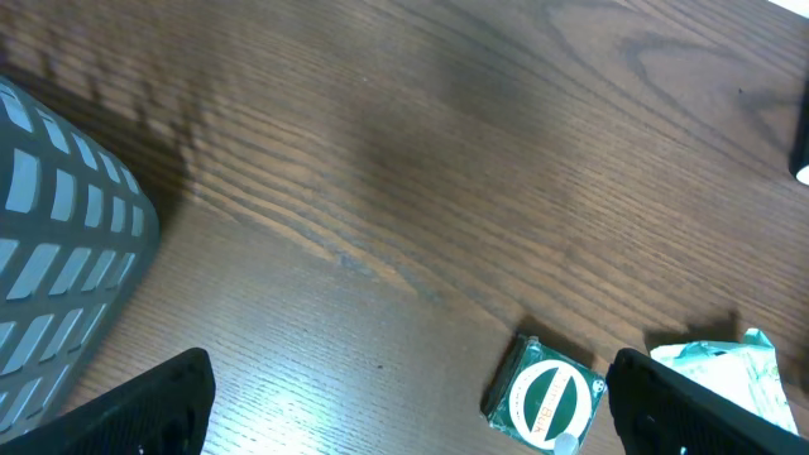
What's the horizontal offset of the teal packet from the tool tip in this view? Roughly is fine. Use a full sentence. The lateral offset of the teal packet from the gripper fingertips is 90 mm to the right.
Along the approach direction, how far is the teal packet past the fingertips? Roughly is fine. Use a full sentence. Looking down the gripper's axis, the fingertips are behind the teal packet by 121 mm.
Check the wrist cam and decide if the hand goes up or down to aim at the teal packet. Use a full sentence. Pointing the TCP at the teal packet means moving it in the image down.
